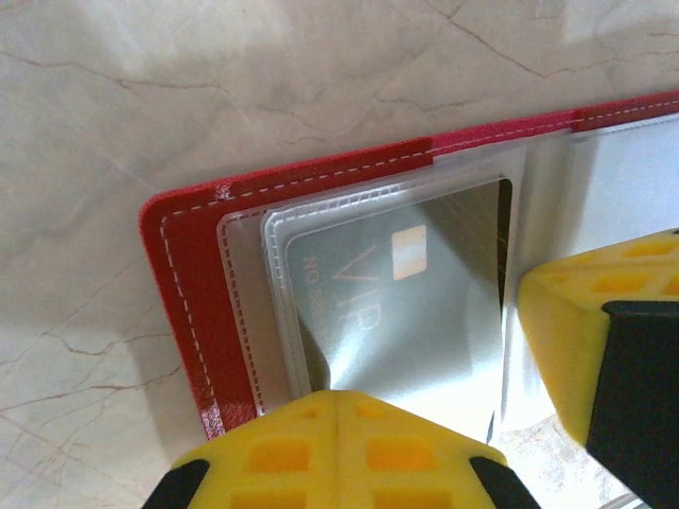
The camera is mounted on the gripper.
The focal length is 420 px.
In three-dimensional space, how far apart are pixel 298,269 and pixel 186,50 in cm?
around 4.3 centimeters

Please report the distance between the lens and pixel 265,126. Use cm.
around 7.5 centimeters

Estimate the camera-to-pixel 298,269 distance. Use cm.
around 8.3 centimeters

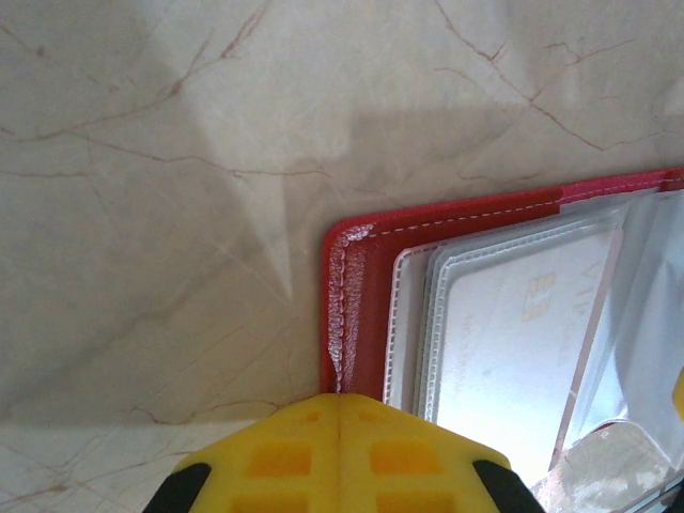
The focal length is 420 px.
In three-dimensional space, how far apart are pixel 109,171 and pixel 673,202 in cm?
around 14.8 centimeters

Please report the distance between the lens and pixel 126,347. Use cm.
around 6.8 centimeters

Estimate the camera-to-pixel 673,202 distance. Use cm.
around 12.4 centimeters

